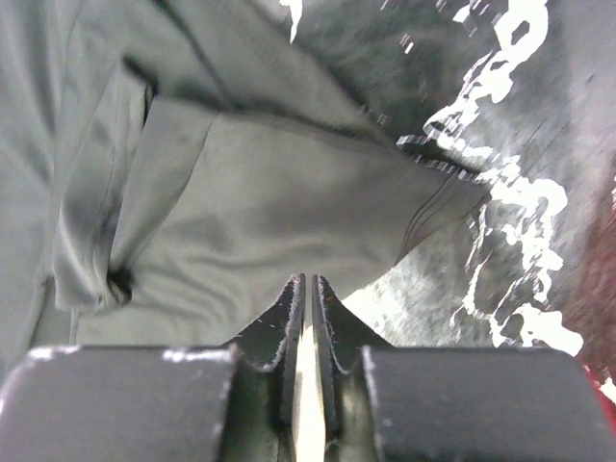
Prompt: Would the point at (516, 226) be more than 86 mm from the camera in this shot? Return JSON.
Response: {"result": true}

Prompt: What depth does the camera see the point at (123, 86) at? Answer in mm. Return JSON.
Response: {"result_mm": 189}

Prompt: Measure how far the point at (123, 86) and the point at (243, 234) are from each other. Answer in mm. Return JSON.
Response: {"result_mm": 96}

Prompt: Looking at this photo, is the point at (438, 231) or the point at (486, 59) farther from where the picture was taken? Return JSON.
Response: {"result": "point at (438, 231)"}

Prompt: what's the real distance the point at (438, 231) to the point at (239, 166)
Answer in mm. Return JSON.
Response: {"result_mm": 101}

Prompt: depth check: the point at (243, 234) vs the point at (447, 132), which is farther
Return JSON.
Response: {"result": "point at (243, 234)"}

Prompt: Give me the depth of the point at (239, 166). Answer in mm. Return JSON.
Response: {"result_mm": 183}

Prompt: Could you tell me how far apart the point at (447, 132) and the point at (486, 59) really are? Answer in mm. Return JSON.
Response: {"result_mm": 31}

